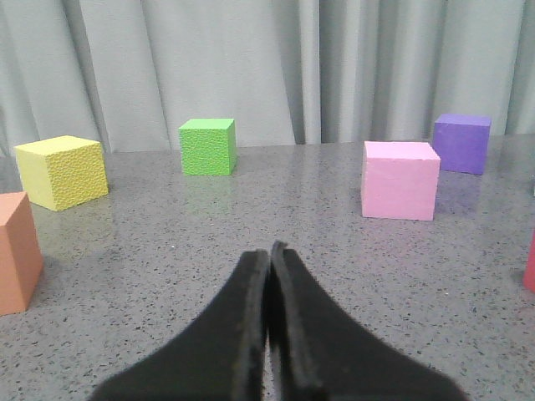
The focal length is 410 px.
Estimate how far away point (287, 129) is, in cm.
65.3
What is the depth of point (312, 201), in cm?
42.6
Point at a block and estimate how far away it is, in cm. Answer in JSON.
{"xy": [62, 171], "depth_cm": 41.0}
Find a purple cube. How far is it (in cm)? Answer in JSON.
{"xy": [461, 135], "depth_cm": 49.2}
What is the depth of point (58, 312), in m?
0.262
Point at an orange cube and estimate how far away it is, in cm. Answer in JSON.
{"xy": [21, 259], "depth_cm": 26.4}
